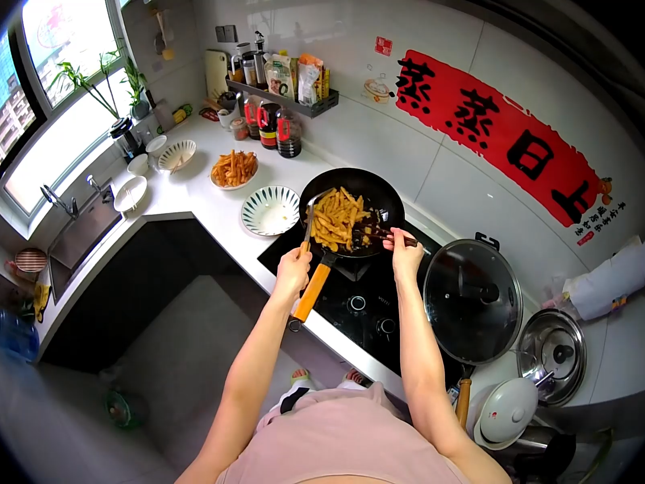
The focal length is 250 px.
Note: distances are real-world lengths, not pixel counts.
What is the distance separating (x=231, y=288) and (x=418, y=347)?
1.352m

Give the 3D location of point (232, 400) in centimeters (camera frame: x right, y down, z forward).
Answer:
(-14.3, 25.3, 31.8)

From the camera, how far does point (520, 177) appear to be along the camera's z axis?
0.475 metres

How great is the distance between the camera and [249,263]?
30.25 inches

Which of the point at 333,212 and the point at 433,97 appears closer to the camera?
the point at 433,97

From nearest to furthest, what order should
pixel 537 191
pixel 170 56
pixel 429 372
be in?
pixel 429 372
pixel 537 191
pixel 170 56

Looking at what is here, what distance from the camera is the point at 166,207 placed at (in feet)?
2.927

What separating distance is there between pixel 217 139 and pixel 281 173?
437 mm

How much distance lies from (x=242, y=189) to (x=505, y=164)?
0.888m

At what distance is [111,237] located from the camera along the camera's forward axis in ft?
2.721

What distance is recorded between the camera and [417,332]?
41.5cm

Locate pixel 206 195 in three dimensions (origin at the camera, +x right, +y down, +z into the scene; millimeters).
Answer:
(-467, -184, 912)

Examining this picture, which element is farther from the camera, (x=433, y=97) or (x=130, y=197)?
(x=130, y=197)

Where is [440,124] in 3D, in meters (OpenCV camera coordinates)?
(0.318, -0.315, 0.563)

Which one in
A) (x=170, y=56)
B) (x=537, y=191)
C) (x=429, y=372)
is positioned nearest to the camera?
(x=429, y=372)

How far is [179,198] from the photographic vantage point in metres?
0.908

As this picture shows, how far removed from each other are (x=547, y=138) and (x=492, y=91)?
0.563 feet

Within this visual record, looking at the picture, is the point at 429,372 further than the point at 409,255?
No

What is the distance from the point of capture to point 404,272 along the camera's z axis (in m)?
0.482

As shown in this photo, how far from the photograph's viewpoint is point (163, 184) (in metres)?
0.939

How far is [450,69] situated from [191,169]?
102.9cm

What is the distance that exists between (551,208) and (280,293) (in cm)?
70.5

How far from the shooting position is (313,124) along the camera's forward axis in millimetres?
961
